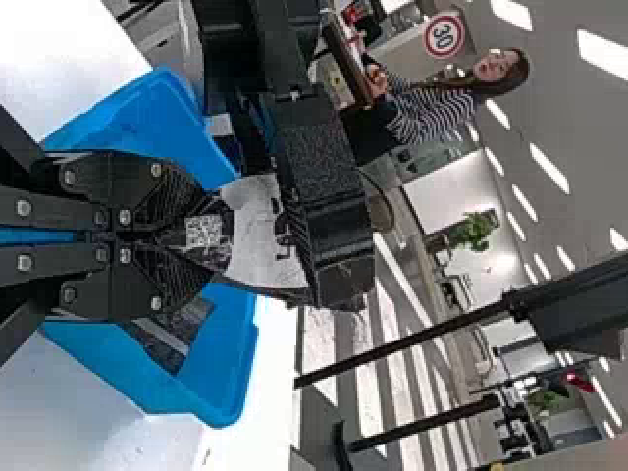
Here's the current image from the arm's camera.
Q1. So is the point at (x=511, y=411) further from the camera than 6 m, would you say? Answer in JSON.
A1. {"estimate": true}

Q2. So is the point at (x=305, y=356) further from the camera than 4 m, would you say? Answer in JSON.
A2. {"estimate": false}

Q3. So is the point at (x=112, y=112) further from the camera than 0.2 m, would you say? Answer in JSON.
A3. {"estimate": true}

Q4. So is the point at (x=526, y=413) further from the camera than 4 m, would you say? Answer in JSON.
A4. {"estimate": true}

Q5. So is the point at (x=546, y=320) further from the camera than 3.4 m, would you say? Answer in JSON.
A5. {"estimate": false}

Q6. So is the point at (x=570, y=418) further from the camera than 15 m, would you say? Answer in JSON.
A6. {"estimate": false}

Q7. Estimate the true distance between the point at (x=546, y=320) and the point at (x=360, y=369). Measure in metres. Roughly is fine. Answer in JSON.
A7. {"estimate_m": 1.7}

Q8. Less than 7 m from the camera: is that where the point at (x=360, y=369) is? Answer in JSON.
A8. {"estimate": true}

